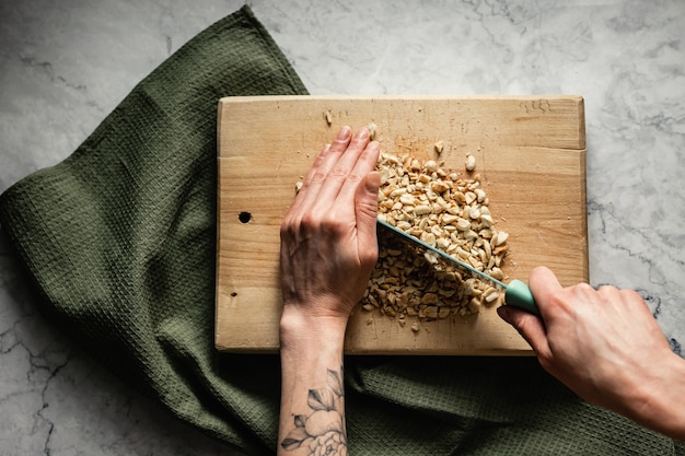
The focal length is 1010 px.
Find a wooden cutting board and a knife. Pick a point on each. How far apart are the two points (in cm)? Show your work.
Wooden cutting board: at (409, 126), depth ≈ 102.6 cm
Knife: at (510, 289), depth ≈ 91.8 cm
Offset in the image plane ≈ 18.0 cm
Depth offset = 102.6 - 91.8 = 10.8 cm
Total distance = √(offset in the image plane² + depth offset²) = √(18.0² + 10.8²) = 21.0 cm
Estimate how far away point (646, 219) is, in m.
1.090
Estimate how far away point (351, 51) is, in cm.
110.7
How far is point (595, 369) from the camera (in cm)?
87.8
